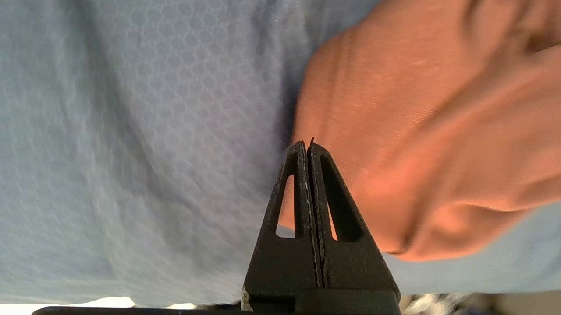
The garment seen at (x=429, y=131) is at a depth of 194 millimetres.
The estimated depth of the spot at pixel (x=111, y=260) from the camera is 165 millimetres.
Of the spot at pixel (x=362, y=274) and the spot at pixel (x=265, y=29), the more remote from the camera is the spot at pixel (x=265, y=29).
